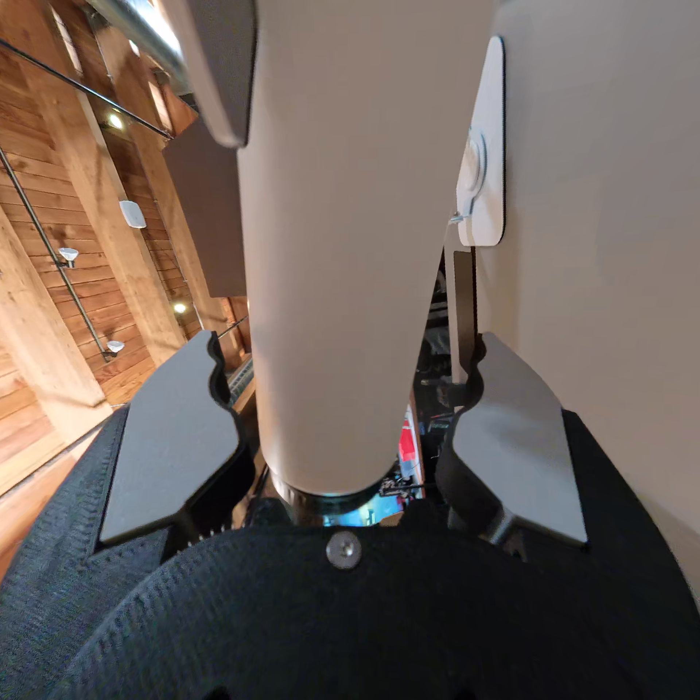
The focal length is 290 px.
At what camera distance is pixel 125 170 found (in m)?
3.51

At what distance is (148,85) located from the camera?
3582 millimetres

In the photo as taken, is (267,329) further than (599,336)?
No

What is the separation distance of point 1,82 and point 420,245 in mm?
4139

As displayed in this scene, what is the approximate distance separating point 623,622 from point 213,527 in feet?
0.25

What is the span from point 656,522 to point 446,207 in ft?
1.01

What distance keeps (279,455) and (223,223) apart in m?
0.52

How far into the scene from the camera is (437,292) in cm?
218.1

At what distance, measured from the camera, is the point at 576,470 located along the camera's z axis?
67 mm

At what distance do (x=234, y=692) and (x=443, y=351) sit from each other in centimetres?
253.4

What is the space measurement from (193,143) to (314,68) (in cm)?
57.9

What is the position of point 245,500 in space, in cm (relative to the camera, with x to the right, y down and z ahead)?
(-155.9, 225.8, 439.9)

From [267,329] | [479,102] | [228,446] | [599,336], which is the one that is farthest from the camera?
[479,102]

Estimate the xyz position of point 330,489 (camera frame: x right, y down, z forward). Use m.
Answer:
(-0.008, 0.060, 0.126)

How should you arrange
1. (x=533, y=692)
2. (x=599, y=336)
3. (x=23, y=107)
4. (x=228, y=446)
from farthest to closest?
1. (x=23, y=107)
2. (x=599, y=336)
3. (x=228, y=446)
4. (x=533, y=692)

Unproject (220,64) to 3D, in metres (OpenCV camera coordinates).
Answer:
(-0.024, -0.054, 0.055)

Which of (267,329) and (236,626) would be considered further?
(267,329)

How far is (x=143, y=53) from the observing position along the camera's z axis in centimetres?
386.1

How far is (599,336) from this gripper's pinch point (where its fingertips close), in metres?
0.24

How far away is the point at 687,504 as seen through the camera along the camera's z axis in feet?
0.66

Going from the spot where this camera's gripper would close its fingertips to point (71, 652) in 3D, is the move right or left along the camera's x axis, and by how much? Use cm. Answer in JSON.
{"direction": "left", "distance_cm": 3.8}

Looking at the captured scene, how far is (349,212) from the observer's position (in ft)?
0.24

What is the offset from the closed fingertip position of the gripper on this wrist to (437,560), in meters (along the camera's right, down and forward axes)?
(0.016, 0.044, -0.096)

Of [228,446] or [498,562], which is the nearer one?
[498,562]

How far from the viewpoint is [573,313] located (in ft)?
0.92

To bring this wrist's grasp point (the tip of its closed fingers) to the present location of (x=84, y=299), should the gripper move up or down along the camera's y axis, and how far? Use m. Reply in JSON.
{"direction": "up", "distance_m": 0.462}

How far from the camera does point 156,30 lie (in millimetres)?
3159
